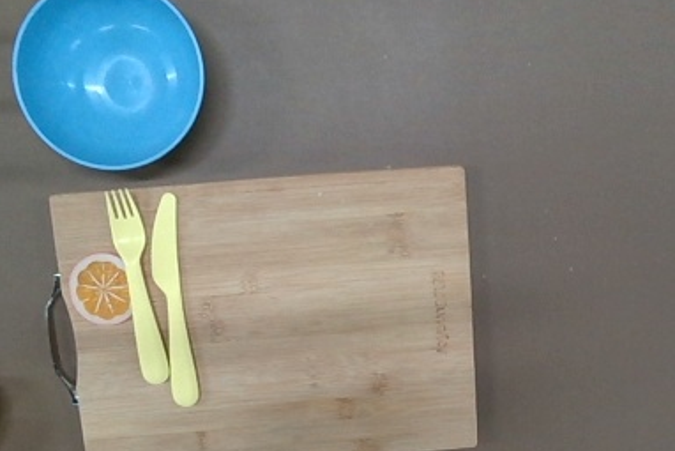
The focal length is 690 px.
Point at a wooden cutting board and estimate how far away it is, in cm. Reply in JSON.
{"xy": [327, 282], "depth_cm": 55.2}
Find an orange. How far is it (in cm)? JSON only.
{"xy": [96, 285], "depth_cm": 54.3}
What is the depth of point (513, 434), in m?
0.594
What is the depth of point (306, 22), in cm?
53.8
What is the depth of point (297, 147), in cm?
55.1
